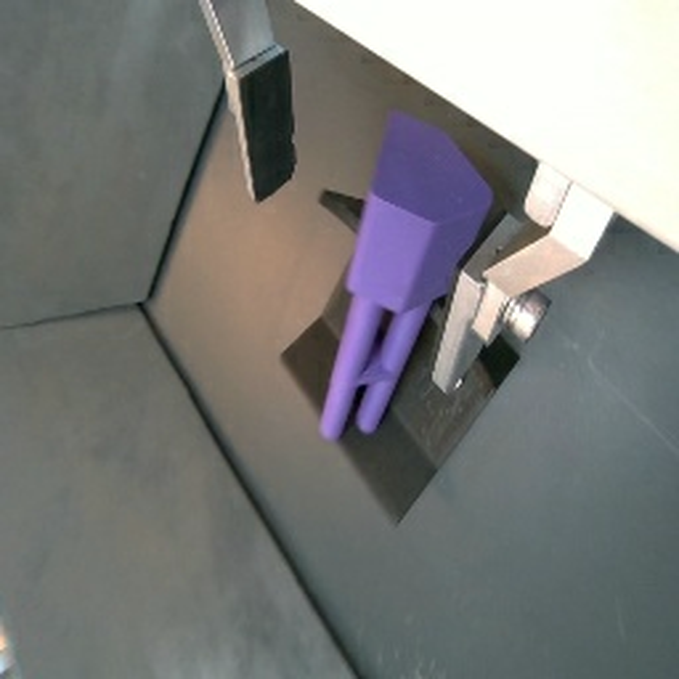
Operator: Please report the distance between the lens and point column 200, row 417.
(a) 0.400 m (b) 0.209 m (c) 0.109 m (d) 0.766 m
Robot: a
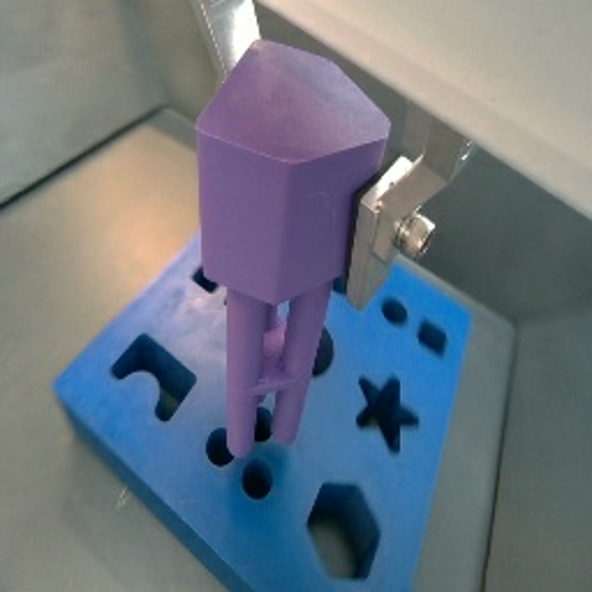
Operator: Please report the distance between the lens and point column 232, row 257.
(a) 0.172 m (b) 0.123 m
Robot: b
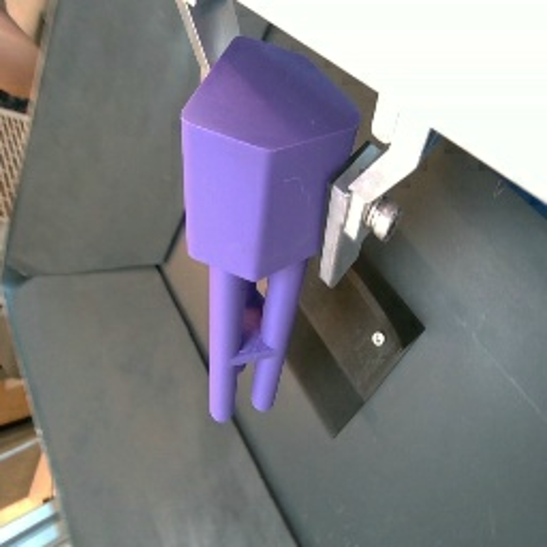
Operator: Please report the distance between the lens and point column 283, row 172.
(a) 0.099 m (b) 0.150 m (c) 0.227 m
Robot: a
